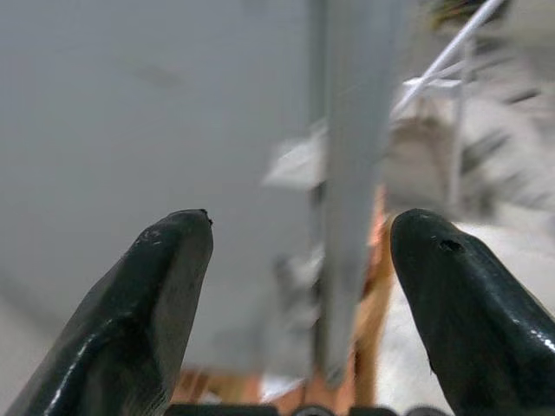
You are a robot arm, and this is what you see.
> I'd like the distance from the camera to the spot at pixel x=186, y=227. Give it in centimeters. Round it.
It's 8 cm away.
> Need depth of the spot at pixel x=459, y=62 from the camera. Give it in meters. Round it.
The camera is 0.79 m from the spot at pixel x=459, y=62.
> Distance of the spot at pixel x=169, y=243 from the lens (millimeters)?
That's 74 mm.
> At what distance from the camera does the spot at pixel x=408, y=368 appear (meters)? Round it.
About 0.75 m from the camera.
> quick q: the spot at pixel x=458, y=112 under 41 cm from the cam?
Nope.
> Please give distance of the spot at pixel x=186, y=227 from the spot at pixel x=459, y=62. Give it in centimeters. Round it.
Somewhere around 88 cm.
